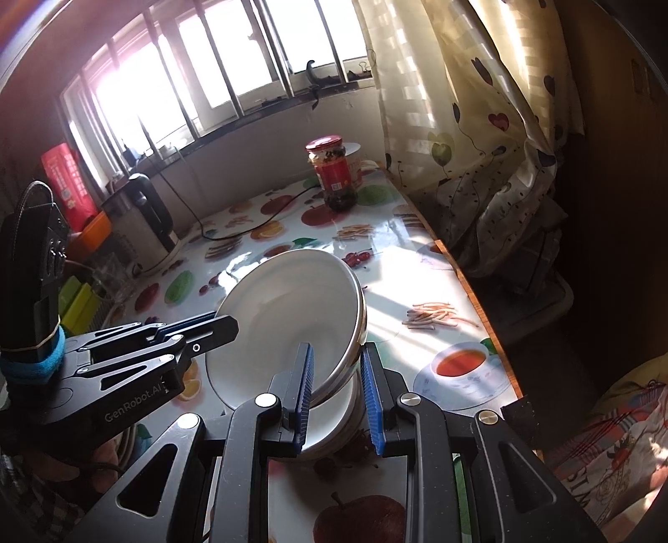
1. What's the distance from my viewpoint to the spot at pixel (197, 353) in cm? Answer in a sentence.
The distance between the lens and the spot at pixel (197, 353) is 13.5 cm.
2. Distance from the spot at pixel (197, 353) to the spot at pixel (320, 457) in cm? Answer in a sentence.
The estimated distance from the spot at pixel (197, 353) to the spot at pixel (320, 457) is 14.3 cm.
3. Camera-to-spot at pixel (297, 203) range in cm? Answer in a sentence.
The spot at pixel (297, 203) sits 55.2 cm from the camera.
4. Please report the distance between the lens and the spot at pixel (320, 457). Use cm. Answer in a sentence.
In this image, the depth of the spot at pixel (320, 457) is roughly 18.9 cm.
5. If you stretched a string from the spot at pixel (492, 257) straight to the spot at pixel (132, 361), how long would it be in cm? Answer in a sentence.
From the spot at pixel (492, 257) to the spot at pixel (132, 361) it is 59.7 cm.
